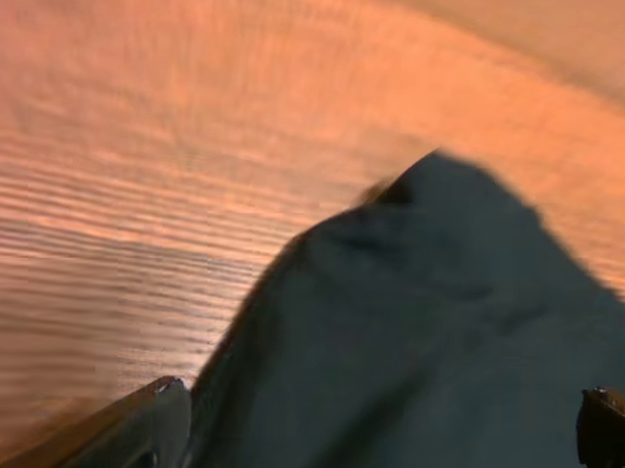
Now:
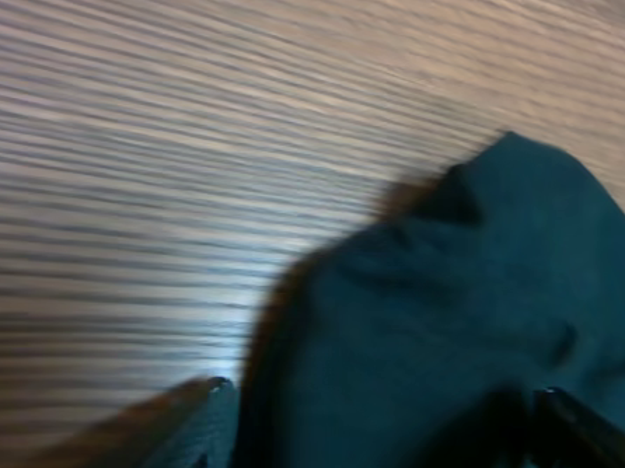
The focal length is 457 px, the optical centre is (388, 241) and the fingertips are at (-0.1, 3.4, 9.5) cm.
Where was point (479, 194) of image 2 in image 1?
[416, 187]
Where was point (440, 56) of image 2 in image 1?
[411, 108]
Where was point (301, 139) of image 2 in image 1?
[311, 159]
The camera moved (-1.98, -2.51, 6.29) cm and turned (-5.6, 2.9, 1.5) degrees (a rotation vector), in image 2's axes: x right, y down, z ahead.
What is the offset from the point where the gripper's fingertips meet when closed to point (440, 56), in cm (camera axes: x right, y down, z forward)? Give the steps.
Same point in image 1: (411, 108)
Lens distortion: small
Without the rotation = (411, 108) rotated by (5.6, -2.9, -1.5) degrees = (384, 58)
Parallax in x = 384 − 440 = -56 px
Pixels from centre = 384 − 388 = -4 px
Depth = (focal length × move right − pixels from centre × move ahead) / parallax = (457 × (-1.98) − (-4) × 6.29) / (-56) = (-904.86 − (-25.16)) / (-56) = -879.7 / (-56) = 15.7 cm
Right of the camera = (x − centre x) × depth / focal length = (440 − 388) × 15.7 / 457 = 1.8 cm
Down from the camera = (y − centre y) × depth / focal length = (56 − 241) × 15.7 / 457 = -6.4 cm
Offset = (right, down, depth) − fingertips = (1.8, -6.4, 15.7) − (-0.1, 3.4, 9.5) = (1.9, -9.8, 6.2) cm
Would closing now pinch that exact spot? no
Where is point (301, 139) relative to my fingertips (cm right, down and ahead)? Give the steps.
Same point in image 1: (311, 159)
Lens distortion: small
Without the rotation = (311, 159) rotated by (5.6, -2.9, -1.5) degrees = (282, 113)
Parallax in y = 113 − 139 = -26 px
Pixels from centre = 113 − 241 = -128 px
Depth = (focal length × move down − pixels from centre × move ahead) / parallax = (457 × (-2.51) − (-128) × 6.29) / (-26) = (-1147.07 − (-805.12)) / (-26) = -341.95 / (-26) = 13.2 cm
Right of the camera = (x − centre x) × depth / focal length = (301 − 388) × 13.2 / 457 = -2.5 cm
Down from the camera = (y − centre y) × depth / focal length = (139 − 241) × 13.2 / 457 = -2.9 cm
Offset = (right, down, depth) − fingertips = (-2.5, -2.9, 13.2) − (-0.1, 3.4, 9.5) = (-2.4, -6.3, 3.7) cm
Would closing now pinch that exact spot? no
